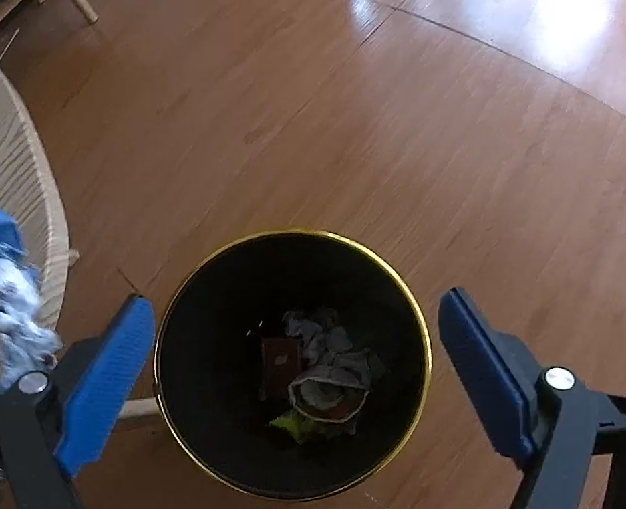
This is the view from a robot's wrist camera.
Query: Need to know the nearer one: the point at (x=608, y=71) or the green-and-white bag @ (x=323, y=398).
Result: green-and-white bag @ (x=323, y=398)
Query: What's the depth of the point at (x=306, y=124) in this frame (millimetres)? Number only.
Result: 726
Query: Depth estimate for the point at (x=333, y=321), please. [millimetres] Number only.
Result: 563
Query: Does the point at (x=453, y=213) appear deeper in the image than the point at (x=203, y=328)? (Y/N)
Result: Y
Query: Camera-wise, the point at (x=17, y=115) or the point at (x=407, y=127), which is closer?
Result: point at (x=17, y=115)
